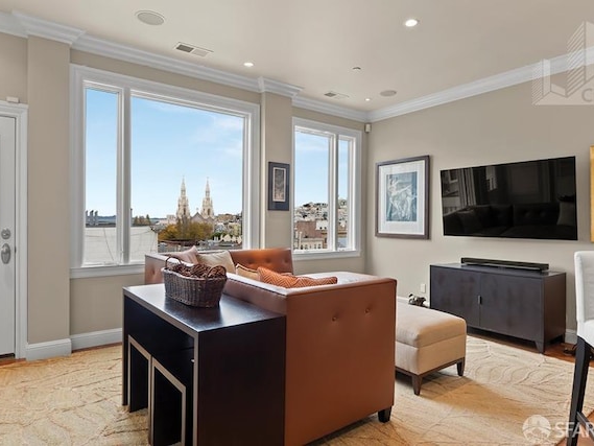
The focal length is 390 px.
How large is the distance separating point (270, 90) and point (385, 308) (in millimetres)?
3349

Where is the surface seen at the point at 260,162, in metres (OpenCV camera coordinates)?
(-0.44, -0.74, 4.78)

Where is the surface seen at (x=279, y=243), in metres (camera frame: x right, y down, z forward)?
(-0.22, 0.26, 4.85)

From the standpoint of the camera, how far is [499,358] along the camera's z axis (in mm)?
3382

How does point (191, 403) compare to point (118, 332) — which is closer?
point (191, 403)

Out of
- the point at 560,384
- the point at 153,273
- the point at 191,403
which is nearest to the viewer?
the point at 191,403

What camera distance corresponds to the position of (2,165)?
3.28m

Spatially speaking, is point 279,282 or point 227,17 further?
point 227,17

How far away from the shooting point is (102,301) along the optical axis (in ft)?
12.3

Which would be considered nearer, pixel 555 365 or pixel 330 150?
pixel 555 365

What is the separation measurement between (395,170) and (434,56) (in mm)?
1911

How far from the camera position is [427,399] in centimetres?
260

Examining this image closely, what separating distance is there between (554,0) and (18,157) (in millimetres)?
4331

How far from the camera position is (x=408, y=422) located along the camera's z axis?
7.53 feet

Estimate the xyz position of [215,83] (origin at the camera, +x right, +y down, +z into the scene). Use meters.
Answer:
(-0.91, -1.56, 4.41)

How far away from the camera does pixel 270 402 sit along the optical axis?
5.82 feet

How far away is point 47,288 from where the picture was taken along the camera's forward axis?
3.39 meters

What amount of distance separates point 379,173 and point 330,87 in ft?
5.12

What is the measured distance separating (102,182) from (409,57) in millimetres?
3212

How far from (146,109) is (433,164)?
3.46 meters

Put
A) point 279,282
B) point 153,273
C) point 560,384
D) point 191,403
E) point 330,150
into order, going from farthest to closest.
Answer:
1. point 330,150
2. point 153,273
3. point 560,384
4. point 279,282
5. point 191,403

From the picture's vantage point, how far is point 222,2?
295cm

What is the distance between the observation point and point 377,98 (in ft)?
17.0
